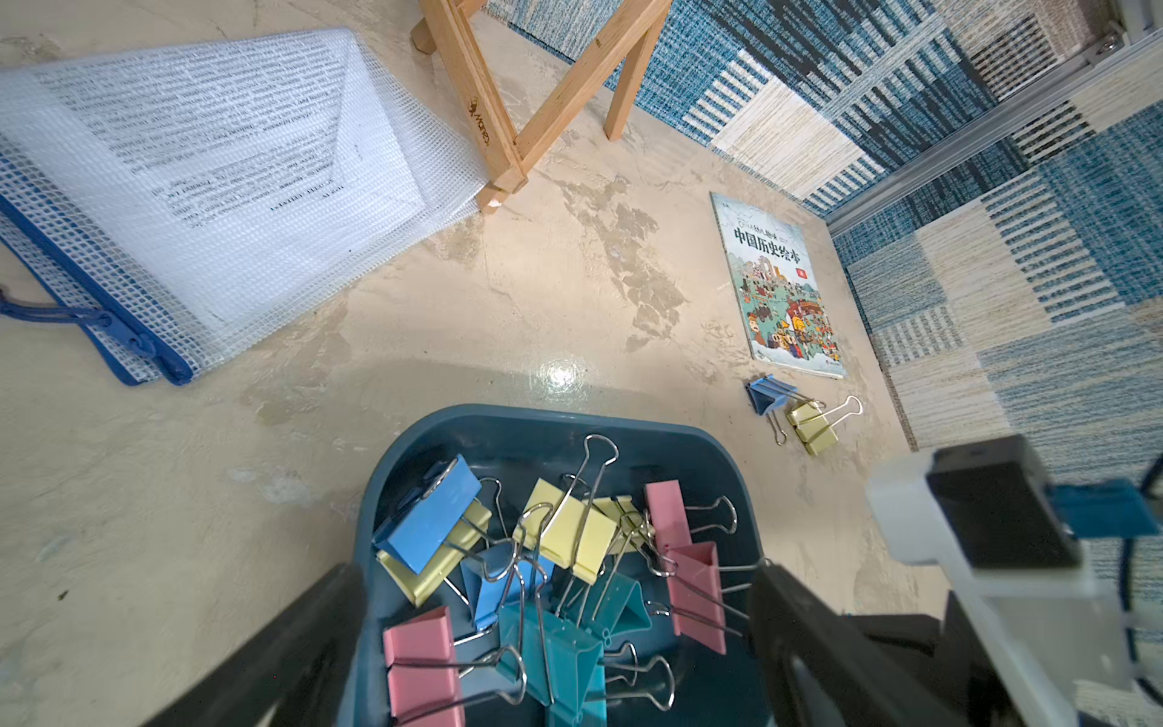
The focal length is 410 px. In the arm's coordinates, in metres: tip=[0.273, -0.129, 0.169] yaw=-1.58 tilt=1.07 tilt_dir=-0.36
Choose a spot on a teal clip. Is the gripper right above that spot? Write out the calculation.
Teal clip: pixel (571, 649)
Spot straight below the gripper: (420, 585)
Error right in the image ≈ 0.070 m
Error up in the image ≈ -0.025 m
Image right, in the arm's axes = (cos(yaw), sin(yaw)) = (cos(-1.58), sin(-1.58)) = (-0.009, -1.000)
Image up, in the arm's axes = (-sin(yaw), cos(yaw)) = (1.000, -0.009)
Move = error right · image right + error up · image up = 0.070 · (-0.009, -1.000) + (-0.025) · (1.000, -0.009) = (-0.026, -0.070) m
New position = tip + move = (0.273, -0.129) + (-0.026, -0.070) = (0.247, -0.199) m
Distance to move = √((-0.026)² + (-0.070)²) = 0.075 m
Lined up (within 0.02 m)? 0.075 ≥ 0.02, so no
